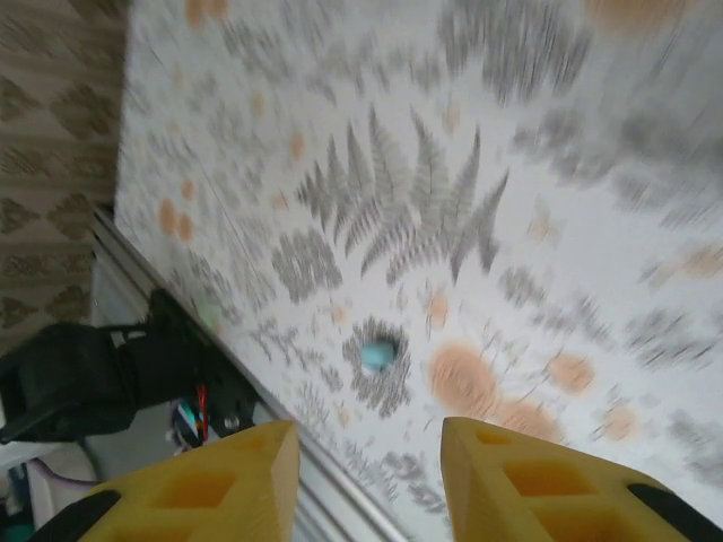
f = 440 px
Is the point at 359,113 farther from the camera than the point at 168,496?
Answer: Yes.
between the point at 626,350 and the point at 98,399 which is further from camera
Answer: point at 98,399
Find out if the point at 687,116 is farther than 300mm from the camera
Answer: No.
i need the depth for the point at 480,456
(in millimeters)
Answer: 72
What's the range from the camera to the point at 67,28, in millimeters?
Answer: 506
